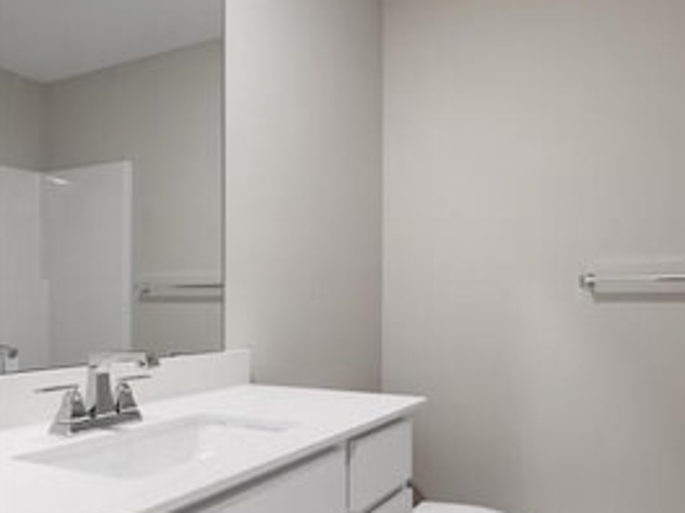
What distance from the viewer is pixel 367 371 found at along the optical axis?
226 centimetres

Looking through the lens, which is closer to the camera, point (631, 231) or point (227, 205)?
point (227, 205)

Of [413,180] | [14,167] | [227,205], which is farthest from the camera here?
[413,180]

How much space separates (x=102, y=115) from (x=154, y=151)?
5.5 inches

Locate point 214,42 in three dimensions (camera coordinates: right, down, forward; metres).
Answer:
(-0.31, -0.53, 1.63)

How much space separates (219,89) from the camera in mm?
1635

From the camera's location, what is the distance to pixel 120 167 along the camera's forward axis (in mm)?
1400

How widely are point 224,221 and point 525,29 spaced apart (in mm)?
1296

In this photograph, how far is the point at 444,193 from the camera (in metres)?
2.29

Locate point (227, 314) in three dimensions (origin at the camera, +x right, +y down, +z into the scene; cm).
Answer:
(-29, 15, 163)

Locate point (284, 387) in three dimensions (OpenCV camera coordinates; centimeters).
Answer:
(-16, 36, 170)

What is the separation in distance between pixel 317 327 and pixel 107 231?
2.59 feet

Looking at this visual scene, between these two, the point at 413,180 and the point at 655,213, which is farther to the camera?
the point at 413,180

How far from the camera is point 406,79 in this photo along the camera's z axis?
2.41 meters

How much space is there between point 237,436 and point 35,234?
0.55 metres

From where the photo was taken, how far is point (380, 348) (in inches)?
93.1

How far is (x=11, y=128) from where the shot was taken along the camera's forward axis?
122 centimetres

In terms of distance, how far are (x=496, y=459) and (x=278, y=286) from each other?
3.32 feet

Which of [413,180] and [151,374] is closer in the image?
[151,374]

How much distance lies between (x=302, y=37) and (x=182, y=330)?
3.25ft

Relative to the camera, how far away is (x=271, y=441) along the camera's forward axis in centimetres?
107

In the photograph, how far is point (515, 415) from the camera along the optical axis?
2100 mm

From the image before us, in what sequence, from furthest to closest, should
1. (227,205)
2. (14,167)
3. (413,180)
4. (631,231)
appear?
1. (413,180)
2. (631,231)
3. (227,205)
4. (14,167)
